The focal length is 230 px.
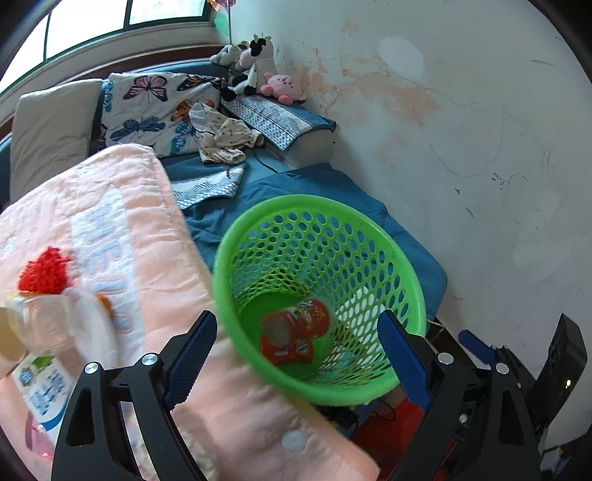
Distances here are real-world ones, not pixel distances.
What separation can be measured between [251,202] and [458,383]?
0.73m

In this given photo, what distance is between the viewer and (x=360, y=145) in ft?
2.77

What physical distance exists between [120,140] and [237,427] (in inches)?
42.61

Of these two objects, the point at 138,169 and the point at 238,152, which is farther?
the point at 238,152

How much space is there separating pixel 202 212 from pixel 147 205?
42.3 cm

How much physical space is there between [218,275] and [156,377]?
0.492ft

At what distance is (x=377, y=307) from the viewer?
0.35 meters

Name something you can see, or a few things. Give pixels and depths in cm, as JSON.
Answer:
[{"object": "green basket", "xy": [318, 296], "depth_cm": 46.5}, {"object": "red can", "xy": [296, 326], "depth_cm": 39.2}]

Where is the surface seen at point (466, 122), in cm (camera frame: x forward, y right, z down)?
(48.8, 55.2, -41.8)

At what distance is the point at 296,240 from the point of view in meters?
0.37

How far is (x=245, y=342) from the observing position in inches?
7.09

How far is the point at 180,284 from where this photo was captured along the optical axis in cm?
21.3

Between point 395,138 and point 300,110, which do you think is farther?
point 300,110

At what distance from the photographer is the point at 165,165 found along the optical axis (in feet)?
2.49

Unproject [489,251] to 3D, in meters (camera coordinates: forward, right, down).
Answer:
(0.605, 0.705, -0.001)

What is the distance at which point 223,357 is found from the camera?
180mm

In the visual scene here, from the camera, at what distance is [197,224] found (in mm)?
636

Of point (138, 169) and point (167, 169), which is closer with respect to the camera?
point (138, 169)
